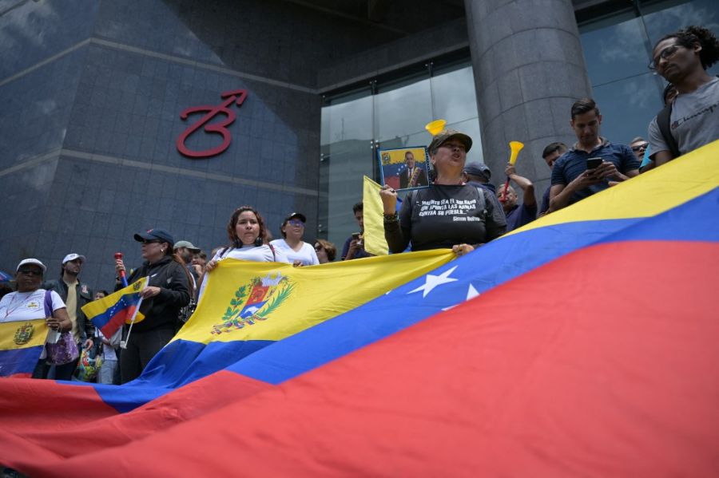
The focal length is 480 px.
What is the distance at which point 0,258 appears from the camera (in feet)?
39.5

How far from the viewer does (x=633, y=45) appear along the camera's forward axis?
11.3 meters

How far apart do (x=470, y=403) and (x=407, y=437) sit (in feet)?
0.48

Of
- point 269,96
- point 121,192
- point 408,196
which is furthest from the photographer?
point 269,96

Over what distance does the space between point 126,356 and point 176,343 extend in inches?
37.3

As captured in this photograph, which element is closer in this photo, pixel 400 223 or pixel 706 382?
pixel 706 382

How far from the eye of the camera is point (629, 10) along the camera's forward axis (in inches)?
458

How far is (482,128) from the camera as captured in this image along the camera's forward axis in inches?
429

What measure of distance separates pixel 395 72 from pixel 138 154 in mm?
7901

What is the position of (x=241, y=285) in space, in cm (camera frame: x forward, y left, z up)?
(379, 94, -37)

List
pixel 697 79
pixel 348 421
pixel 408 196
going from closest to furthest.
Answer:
pixel 348 421 < pixel 697 79 < pixel 408 196

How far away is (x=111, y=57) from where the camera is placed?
13.6 m

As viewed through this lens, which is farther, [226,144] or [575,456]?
[226,144]

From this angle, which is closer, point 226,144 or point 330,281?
point 330,281

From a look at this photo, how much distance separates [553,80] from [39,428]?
9.64 meters

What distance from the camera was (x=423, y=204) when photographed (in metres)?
3.04

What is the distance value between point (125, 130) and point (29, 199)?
2.95m

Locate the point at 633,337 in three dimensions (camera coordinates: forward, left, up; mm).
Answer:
(990, -569, -205)

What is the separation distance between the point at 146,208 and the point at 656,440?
13.5 metres

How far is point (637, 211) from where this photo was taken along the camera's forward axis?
183 cm

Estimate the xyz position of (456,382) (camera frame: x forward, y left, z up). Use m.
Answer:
(0.97, -0.20, -0.29)

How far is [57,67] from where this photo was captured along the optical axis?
13.7 m

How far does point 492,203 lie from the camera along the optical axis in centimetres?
305
